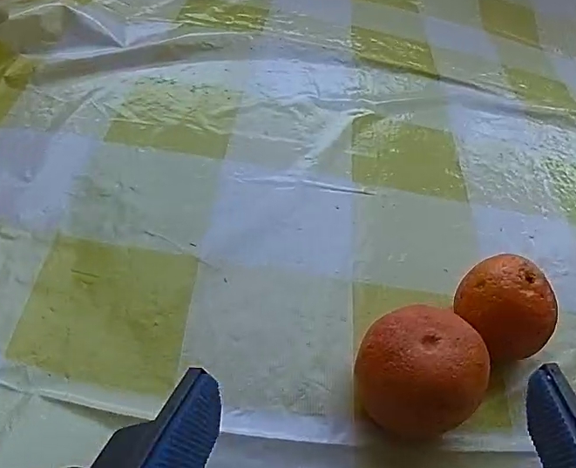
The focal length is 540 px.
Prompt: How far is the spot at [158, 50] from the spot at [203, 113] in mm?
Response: 64

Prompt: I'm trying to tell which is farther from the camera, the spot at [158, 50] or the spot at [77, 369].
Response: spot at [158, 50]

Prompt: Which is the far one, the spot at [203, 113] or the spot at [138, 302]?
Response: spot at [203, 113]

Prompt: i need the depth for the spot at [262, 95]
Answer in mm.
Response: 273

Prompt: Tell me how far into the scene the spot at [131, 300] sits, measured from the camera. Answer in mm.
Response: 178

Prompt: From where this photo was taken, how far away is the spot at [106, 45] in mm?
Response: 280

